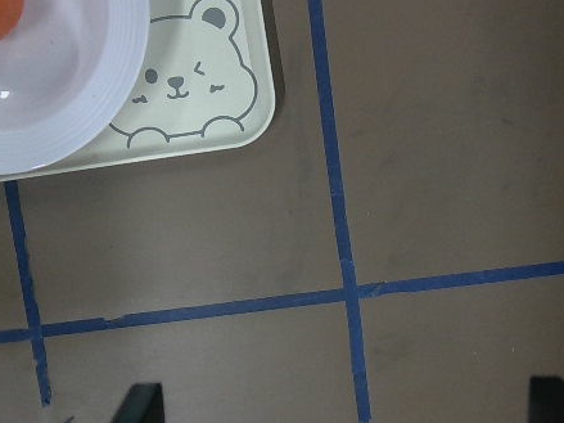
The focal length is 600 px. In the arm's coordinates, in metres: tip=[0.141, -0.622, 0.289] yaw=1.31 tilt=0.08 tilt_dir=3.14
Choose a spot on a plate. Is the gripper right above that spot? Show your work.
Plate: at (8, 107)
Spot straight below the gripper: (323, 240)
Gap right in the picture ~ -0.230 m
Gap up in the picture ~ 0.105 m
Picture right, in the arm's axes = (cos(yaw), sin(yaw)) = (cos(1.31), sin(1.31)) = (0.258, 0.966)
Picture up, in the arm's axes = (-sin(yaw), cos(yaw)) = (-0.966, 0.258)
Move = gap right * picture right + gap up * picture up = -0.230 * (0.258, 0.966) + 0.105 * (-0.966, 0.258) = (-0.161, -0.195) m
Target = tip + move = (0.141, -0.622) + (-0.161, -0.195) = (-0.020, -0.817) m
Length of the move = sqrt((-0.161)**2 + (-0.195)**2) = 0.253 m
Lined up (within 0.02 m)? 0.253 >= 0.02, so no
